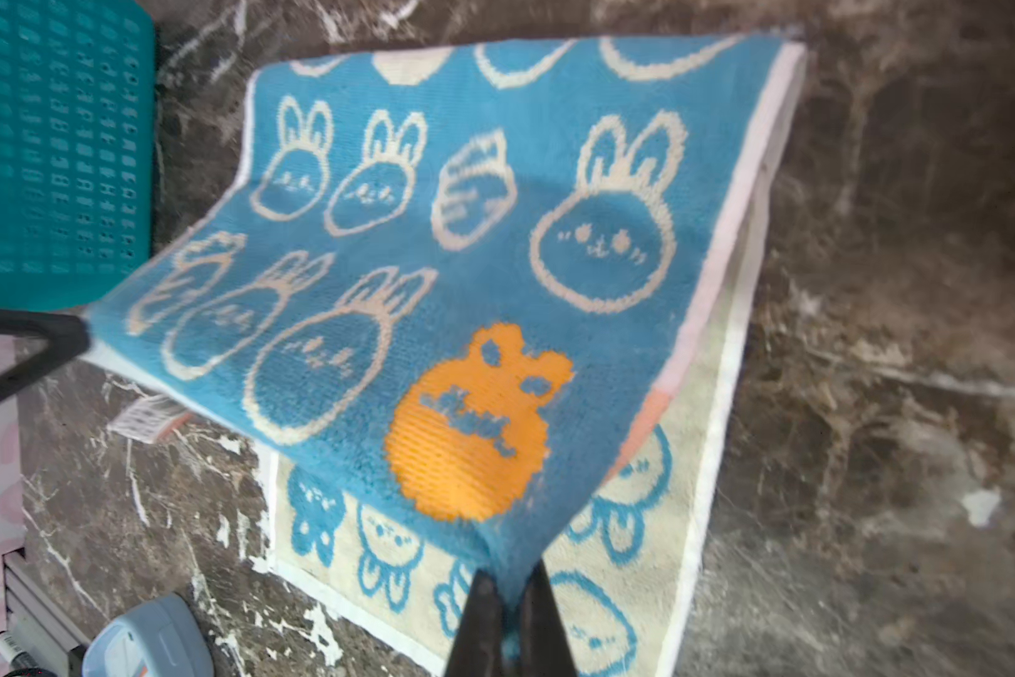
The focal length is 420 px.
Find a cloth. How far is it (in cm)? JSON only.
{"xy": [432, 305], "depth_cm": 15.3}
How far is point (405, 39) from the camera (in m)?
0.216
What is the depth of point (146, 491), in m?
0.375
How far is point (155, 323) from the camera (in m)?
0.183
